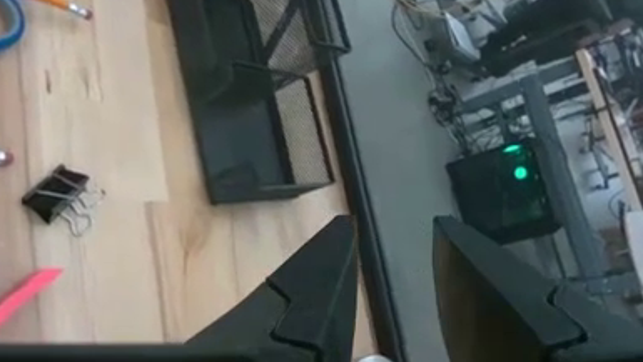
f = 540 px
> What's nearer the camera in this picture, point [221, 261] or point [541, 52]?
point [221, 261]
> Point [221, 261] from point [501, 105], distance in mm? A rough figure will do. Number only.
2966
> depth of point [501, 105]
[mm] A rough figure will do. Number only.
3118
> How far does the camera sit from point [154, 140] in mm? A rough figure will do. Number only.
404
> How far away from the viewer does point [465, 144] sit in mm? A rough figure will do. Number only.
3191
> Give me the range from the camera to point [91, 92]. [mm] A rough figure will do. Number only.
372
